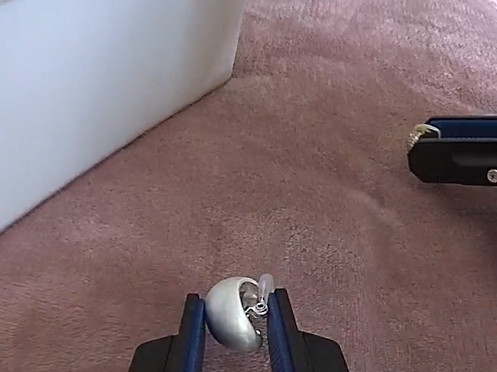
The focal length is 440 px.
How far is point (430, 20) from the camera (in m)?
0.277
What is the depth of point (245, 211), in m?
0.164
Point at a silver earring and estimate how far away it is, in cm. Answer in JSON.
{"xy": [233, 323], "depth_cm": 11.0}
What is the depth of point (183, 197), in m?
0.165
